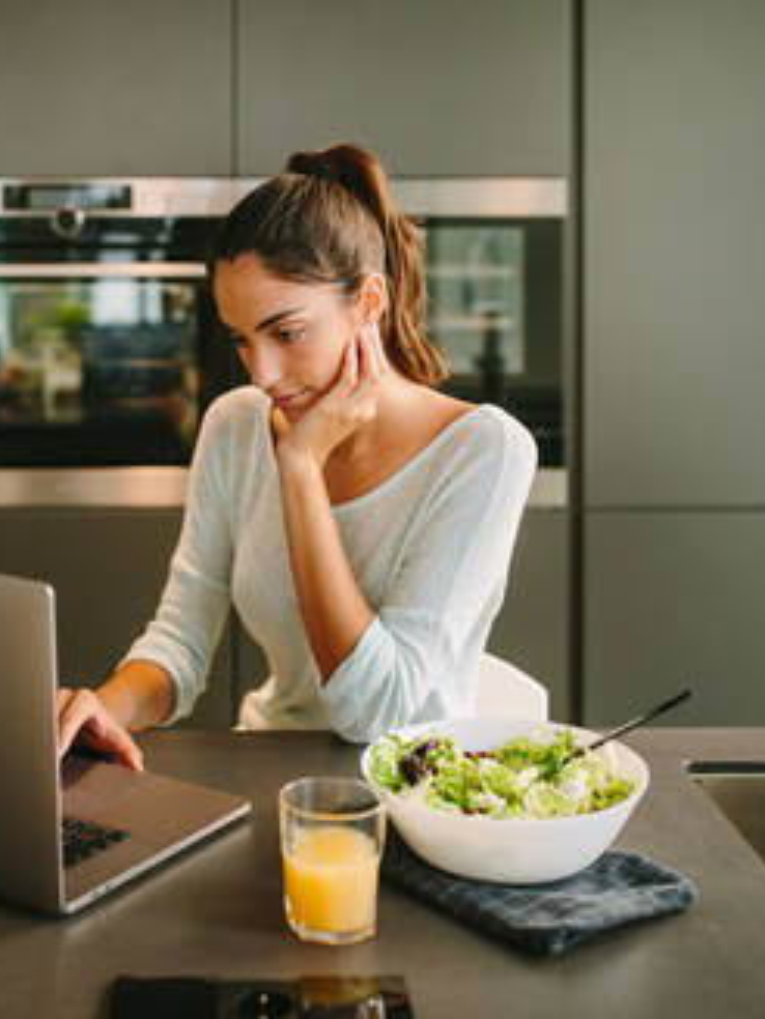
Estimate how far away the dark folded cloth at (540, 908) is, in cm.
92.0
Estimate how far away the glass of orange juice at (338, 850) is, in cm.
88.7
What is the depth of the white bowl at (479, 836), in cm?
93.6
